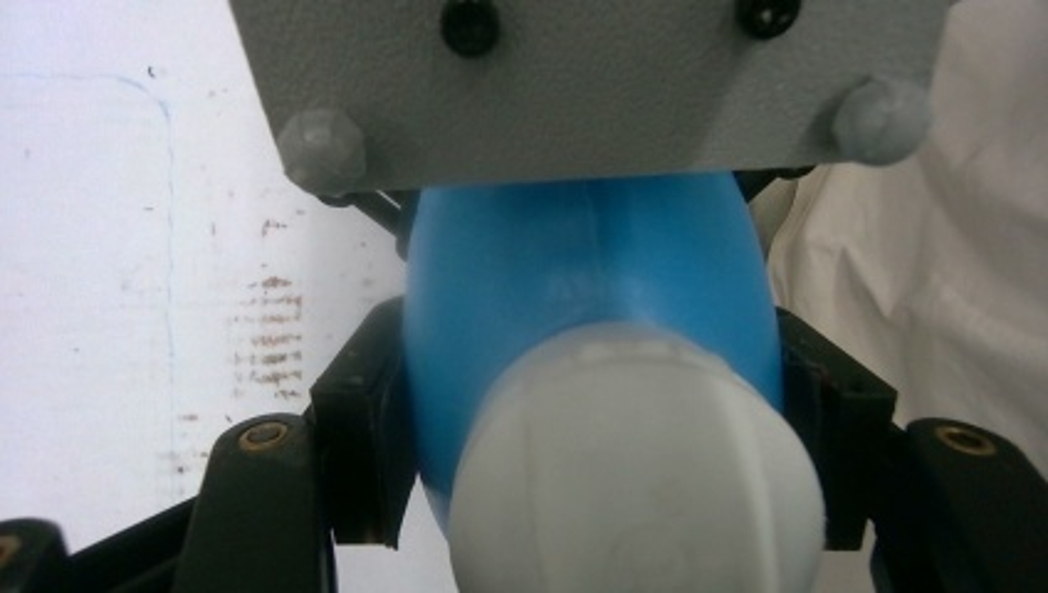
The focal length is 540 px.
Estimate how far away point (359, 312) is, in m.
0.317
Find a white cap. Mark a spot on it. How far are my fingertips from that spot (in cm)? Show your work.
Where the fingertips would meet: pixel (570, 332), depth ≈ 11.4 cm
White cap: pixel (638, 485), depth ≈ 5.2 cm
Ahead = object depth - fingertip depth = 5.2 - 11.4 = -6.2 cm
Right of the fingertips ≈ 0.2 cm
Down from the fingertips ≈ 1.1 cm
Straight-line distance = sqrt(ahead^2 + right^2 + down^2) = sqrt((-6.2)^2 + 0.2^2 + 1.1^2) = 6.3 cm
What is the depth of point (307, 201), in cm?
31.3
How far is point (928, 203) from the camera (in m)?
0.353
